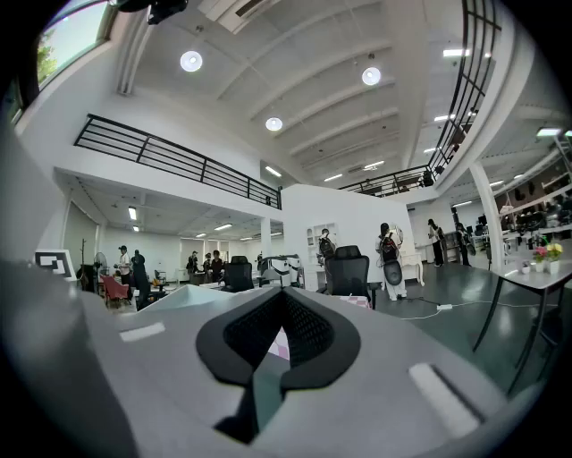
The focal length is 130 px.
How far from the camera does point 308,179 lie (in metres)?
8.315

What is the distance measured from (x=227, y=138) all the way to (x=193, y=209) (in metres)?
2.721

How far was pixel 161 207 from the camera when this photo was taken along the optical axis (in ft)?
11.011

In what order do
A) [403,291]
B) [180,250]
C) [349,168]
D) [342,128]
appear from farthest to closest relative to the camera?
[349,168], [180,250], [342,128], [403,291]

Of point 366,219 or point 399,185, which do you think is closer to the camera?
point 366,219

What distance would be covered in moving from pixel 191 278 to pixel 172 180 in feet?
14.920

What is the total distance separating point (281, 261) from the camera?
139.19 inches

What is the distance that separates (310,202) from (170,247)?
288.49 inches

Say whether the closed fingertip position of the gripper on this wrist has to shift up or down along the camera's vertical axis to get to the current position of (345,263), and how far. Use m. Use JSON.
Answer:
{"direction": "down", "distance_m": 0.458}

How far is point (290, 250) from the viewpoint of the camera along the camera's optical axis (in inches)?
185.35

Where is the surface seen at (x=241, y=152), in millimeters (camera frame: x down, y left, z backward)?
(-2692, 1568, -4562)

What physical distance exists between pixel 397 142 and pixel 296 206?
6.861 metres

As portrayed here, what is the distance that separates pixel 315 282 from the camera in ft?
11.645

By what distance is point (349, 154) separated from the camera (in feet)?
22.202

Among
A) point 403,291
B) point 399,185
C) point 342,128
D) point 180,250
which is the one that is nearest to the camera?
point 403,291

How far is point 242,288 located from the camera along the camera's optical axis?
2.369 metres

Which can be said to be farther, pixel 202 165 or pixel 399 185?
pixel 399 185

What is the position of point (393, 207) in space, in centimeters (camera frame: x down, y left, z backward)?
(-46.5, -302.5, -311.2)

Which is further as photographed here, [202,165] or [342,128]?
[342,128]

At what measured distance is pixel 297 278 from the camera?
12.840 feet

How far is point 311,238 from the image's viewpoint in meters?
4.315

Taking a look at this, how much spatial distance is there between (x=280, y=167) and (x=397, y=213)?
16.983 feet

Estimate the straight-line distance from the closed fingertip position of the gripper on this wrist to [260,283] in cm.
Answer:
256.1

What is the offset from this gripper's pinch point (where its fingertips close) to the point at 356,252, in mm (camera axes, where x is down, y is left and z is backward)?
(310, -948, -1514)

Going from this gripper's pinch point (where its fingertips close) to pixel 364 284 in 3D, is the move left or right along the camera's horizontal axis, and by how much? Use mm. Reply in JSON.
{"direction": "right", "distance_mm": 993}

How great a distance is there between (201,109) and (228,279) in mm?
5206

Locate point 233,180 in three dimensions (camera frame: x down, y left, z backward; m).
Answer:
(-1.431, 1.610, -4.074)
